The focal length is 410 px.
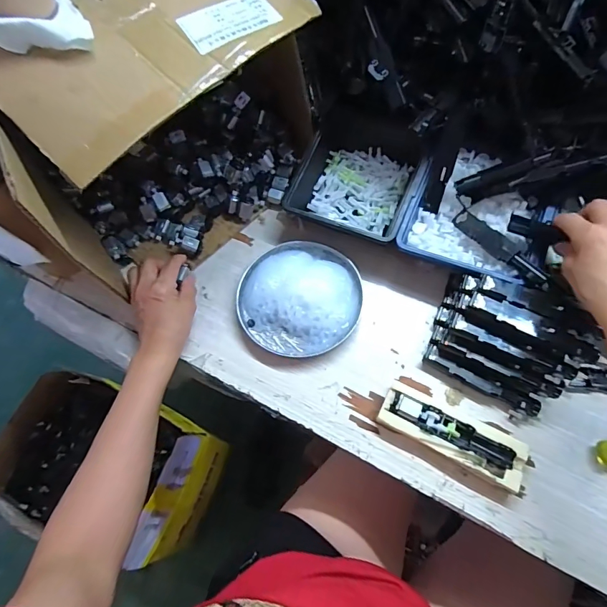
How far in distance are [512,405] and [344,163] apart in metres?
0.36

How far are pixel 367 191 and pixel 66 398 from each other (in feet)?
2.28

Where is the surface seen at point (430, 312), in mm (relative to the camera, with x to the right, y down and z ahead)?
(147, 9, 469)

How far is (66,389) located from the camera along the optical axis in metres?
0.81

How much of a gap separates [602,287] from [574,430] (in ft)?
0.54

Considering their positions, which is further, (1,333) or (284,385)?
(1,333)

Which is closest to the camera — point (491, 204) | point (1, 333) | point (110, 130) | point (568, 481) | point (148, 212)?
point (110, 130)

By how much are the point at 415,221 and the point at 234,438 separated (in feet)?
2.43

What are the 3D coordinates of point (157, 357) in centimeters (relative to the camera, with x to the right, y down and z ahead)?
(-15.4, 5.5, 43.8)

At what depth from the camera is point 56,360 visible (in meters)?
1.30

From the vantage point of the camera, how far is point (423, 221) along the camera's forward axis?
0.48m

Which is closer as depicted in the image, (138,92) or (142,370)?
(138,92)

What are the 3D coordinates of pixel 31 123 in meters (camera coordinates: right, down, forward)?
(-0.225, -0.150, 0.333)

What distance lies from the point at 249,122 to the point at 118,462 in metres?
0.44

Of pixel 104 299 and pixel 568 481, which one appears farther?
pixel 104 299

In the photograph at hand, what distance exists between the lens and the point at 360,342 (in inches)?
18.45

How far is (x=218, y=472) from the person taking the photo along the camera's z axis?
943 millimetres

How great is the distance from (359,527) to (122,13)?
630 millimetres

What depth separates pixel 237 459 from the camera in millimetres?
992

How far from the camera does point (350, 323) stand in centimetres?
46.4

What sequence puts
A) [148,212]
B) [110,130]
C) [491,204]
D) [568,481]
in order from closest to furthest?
[110,130] < [568,481] < [491,204] < [148,212]

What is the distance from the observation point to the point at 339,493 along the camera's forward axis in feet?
1.82

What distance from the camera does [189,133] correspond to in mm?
542
